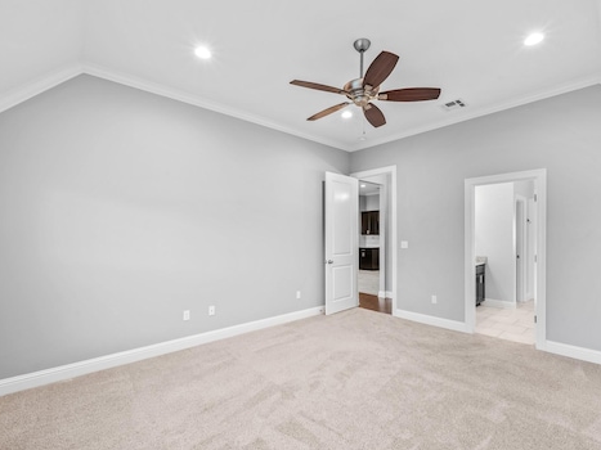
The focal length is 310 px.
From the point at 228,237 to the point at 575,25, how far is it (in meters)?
3.78

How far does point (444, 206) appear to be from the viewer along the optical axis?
4094 mm

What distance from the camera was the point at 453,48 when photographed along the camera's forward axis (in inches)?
100

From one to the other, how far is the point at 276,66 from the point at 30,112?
6.90 ft

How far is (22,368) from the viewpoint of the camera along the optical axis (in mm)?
2718

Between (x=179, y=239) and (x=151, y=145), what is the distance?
3.36ft

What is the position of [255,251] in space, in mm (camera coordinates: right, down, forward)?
(-567, 359, 4167)

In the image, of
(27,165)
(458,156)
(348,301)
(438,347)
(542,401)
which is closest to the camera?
(542,401)

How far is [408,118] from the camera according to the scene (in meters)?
4.08

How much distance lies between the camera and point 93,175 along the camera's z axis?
121 inches

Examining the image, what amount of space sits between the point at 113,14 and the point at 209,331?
307 centimetres

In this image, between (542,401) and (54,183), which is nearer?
(542,401)

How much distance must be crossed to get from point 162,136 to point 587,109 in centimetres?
440

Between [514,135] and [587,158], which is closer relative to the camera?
[587,158]

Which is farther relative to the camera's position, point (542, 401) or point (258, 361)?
point (258, 361)

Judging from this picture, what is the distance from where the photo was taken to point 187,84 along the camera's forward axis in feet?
11.1

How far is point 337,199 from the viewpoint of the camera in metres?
4.94

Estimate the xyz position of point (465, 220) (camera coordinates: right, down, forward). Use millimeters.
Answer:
(2162, -54, 3843)

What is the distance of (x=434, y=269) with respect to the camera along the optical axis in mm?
4176

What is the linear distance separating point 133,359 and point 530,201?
677 cm

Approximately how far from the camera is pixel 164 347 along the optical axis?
3.37 m

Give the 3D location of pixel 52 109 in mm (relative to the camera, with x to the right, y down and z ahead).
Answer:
(-2124, -991, 2908)

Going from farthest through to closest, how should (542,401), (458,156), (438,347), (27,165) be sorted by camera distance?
1. (458,156)
2. (438,347)
3. (27,165)
4. (542,401)
